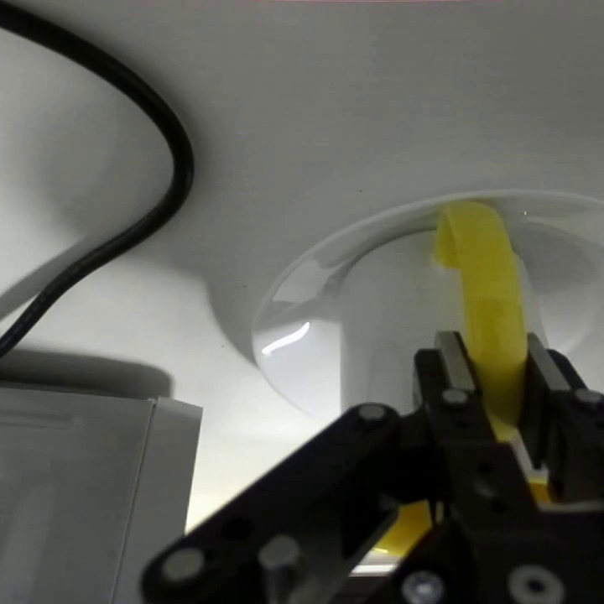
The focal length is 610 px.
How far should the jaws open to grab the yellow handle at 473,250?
1.5 cm
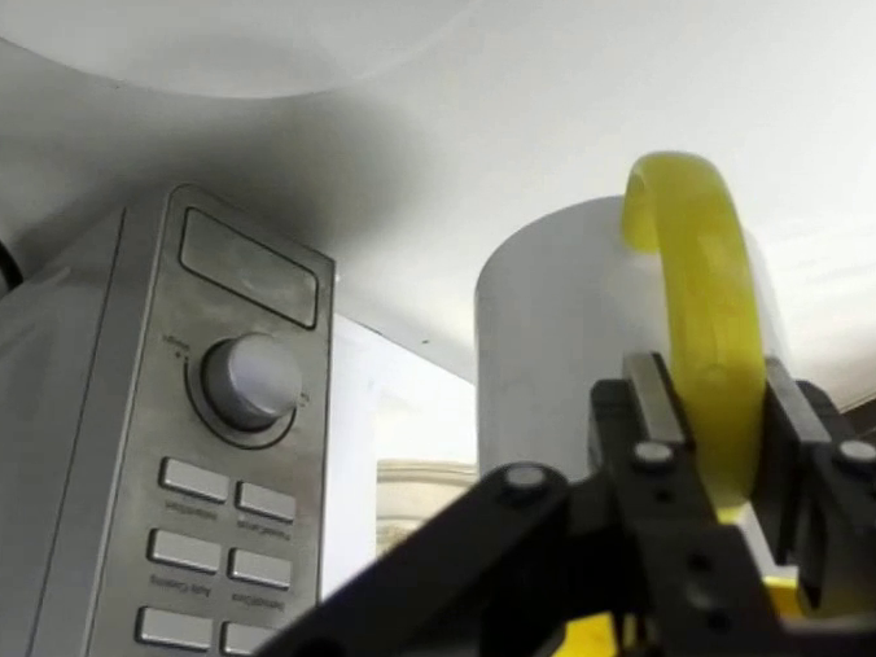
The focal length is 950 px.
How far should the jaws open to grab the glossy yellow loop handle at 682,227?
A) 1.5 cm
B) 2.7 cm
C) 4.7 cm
A
